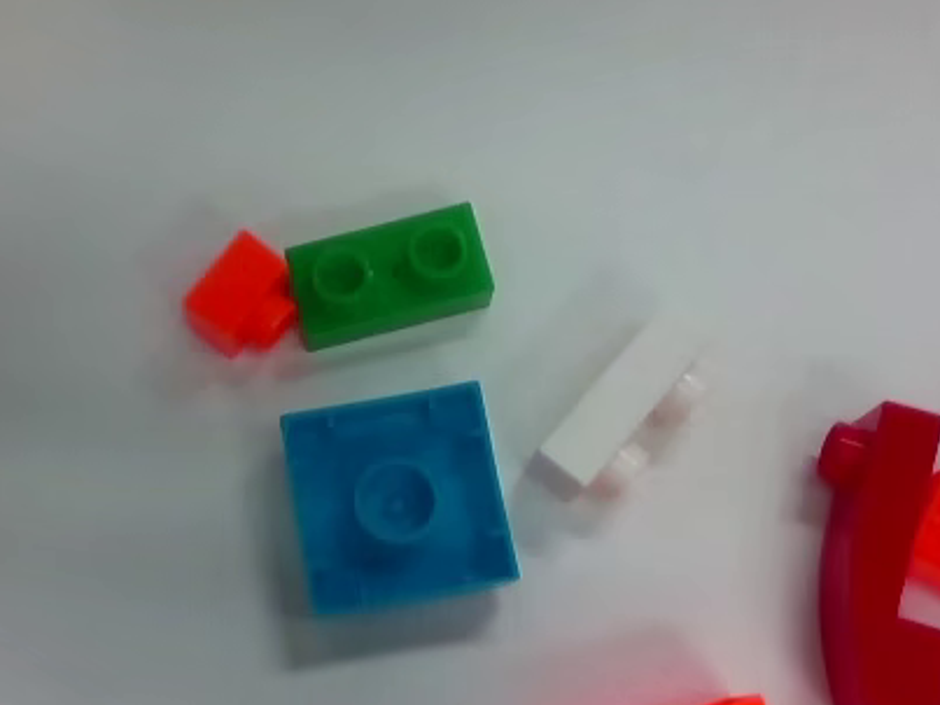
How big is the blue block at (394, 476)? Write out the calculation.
True size: about 3.2 cm
Opposite edges: (381, 399), (417, 602)
Size in pixels = sqrt((417 - 381)^2 + (602 - 399)^2) = 206 px
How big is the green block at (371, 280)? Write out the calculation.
True size: about 3.1 cm
Opposite edges: (296, 300), (483, 252)
Size in pixels = sqrt((483 - 296)^2 + (300 - 252)^2) = 193 px
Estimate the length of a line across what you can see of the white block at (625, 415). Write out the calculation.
True size: about 3.0 cm
Opposite edges: (572, 479), (694, 335)
Size in pixels = sqrt((694 - 572)^2 + (479 - 335)^2) = 189 px
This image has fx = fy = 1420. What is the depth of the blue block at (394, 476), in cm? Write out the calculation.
Distance from the camera = focal length * true size / size in pixels = 1420 * 3.2 / 206 = 22.1 cm
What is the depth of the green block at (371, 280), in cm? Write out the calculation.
Distance from the camera = focal length * true size / size in pixels = 1420 * 3.1 / 193 = 22.8 cm
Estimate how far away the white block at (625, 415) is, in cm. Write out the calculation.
Distance from the camera = focal length * true size / size in pixels = 1420 * 3.0 / 189 = 22.5 cm
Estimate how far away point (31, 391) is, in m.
0.239
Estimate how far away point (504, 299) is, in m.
0.238
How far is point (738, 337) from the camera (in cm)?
23.4
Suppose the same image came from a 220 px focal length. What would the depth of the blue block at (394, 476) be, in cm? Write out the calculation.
Distance from the camera = focal length * true size / size in pixels = 220 * 3.2 / 206 = 3.4 cm
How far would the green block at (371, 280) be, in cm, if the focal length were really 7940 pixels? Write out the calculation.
Distance from the camera = focal length * true size / size in pixels = 7940 * 3.1 / 193 = 127.5 cm
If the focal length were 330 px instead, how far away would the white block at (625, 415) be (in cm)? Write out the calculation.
Distance from the camera = focal length * true size / size in pixels = 330 * 3.0 / 189 = 5.2 cm
